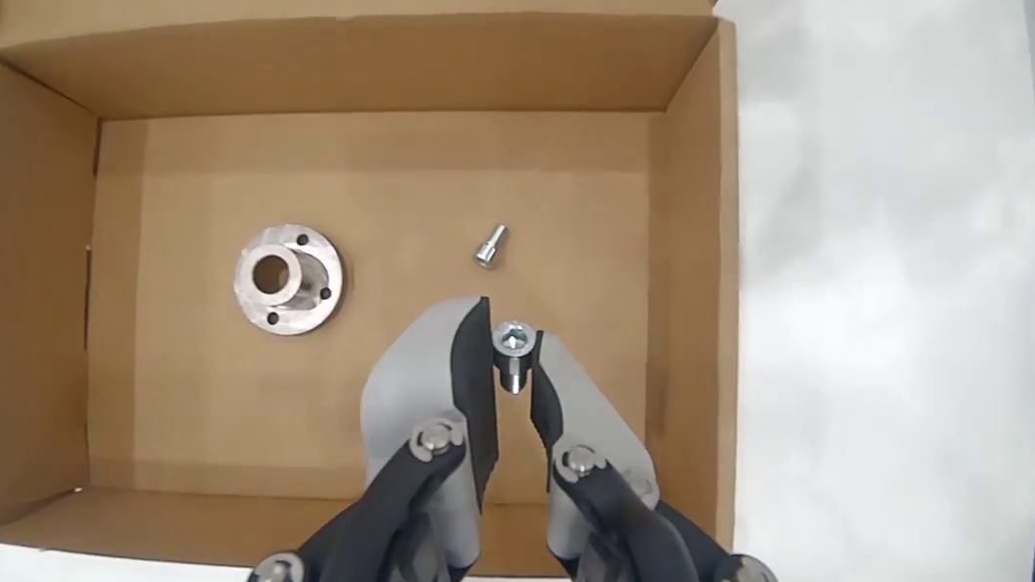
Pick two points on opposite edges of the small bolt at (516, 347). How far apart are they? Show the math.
Actual size ≈ 2.0 cm
Opposite edges: (516, 322), (516, 394)
Size in the image = 394 − 322 = 72 px
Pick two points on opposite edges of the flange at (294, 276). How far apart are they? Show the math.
Actual size ≈ 5.6 cm
Opposite edges: (247, 316), (332, 245)
Size in the image = √((332 − 247)² + (316 − 245)²) = 111 px
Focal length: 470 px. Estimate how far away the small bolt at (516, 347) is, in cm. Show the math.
Distance = focal length × actual size / size in the image = 470 × 2.0 / 72 = 13.1 cm
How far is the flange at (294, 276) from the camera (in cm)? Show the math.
Distance = focal length × actual size / size in the image = 470 × 5.6 / 111 = 23.7 cm
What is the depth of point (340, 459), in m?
0.237
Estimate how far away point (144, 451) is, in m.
0.243
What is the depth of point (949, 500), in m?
0.223
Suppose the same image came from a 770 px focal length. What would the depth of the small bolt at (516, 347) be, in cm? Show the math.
Distance = focal length × actual size / size in the image = 770 × 2.0 / 72 = 21.4 cm
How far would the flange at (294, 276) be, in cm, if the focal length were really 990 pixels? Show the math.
Distance = focal length × actual size / size in the image = 990 × 5.6 / 111 = 49.9 cm
